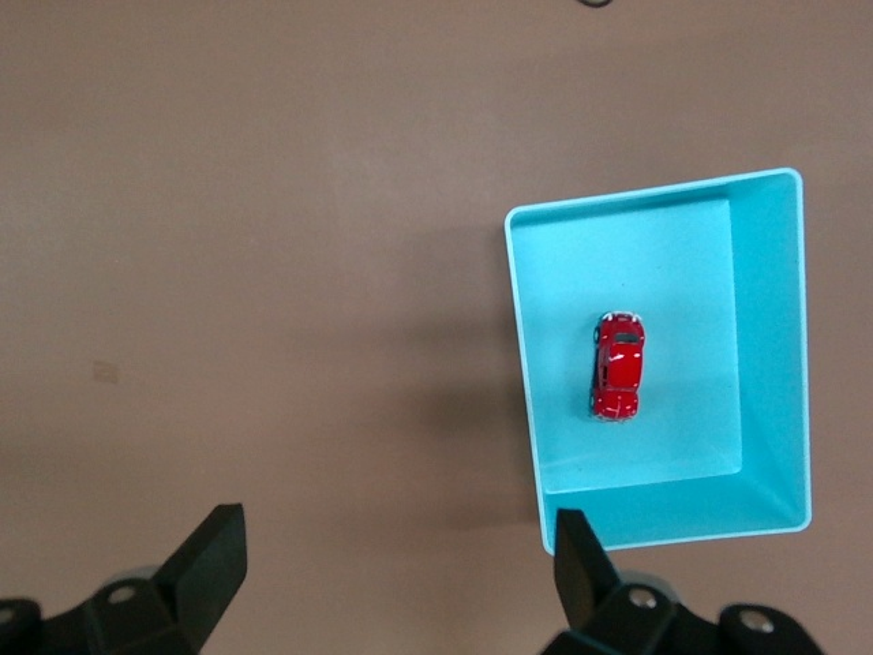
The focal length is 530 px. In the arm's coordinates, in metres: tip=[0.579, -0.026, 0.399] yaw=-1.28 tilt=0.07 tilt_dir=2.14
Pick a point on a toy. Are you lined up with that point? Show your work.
Toy: pixel (615, 367)
Spot straight below the gripper: (450, 335)
Gap right in the image ≈ 0.164 m
Gap up in the image ≈ -0.027 m
Image right, in the arm's axes = (cos(yaw), sin(yaw)) = (cos(-1.28), sin(-1.28)) = (0.287, -0.958)
Image up, in the arm's axes = (-sin(yaw), cos(yaw)) = (0.958, 0.287)
Move = gap right × image right + gap up × image up = 0.164 × (0.287, -0.958) + (-0.027) × (0.958, 0.287) = (0.021, -0.165) m
New position = tip + move = (0.579, -0.026) + (0.021, -0.165) = (0.600, -0.191) m
Length of the move = √(0.021² + (-0.165)²) = 0.166 m
Lined up (within 0.02 m)? 0.166 ≥ 0.02, so no
